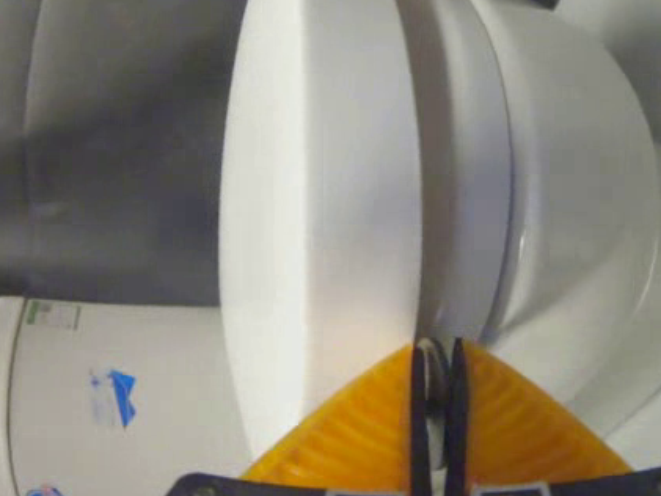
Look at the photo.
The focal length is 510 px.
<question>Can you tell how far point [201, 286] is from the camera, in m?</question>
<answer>0.932 meters</answer>
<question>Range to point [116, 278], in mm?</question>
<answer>873 millimeters</answer>
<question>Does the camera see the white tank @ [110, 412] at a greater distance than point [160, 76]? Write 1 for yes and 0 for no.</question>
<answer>0</answer>
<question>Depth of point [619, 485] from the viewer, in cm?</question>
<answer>6.9 centimeters</answer>
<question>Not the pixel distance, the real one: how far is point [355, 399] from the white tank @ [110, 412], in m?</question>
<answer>0.421 meters</answer>
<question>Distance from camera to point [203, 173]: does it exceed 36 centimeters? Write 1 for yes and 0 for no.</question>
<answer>1</answer>
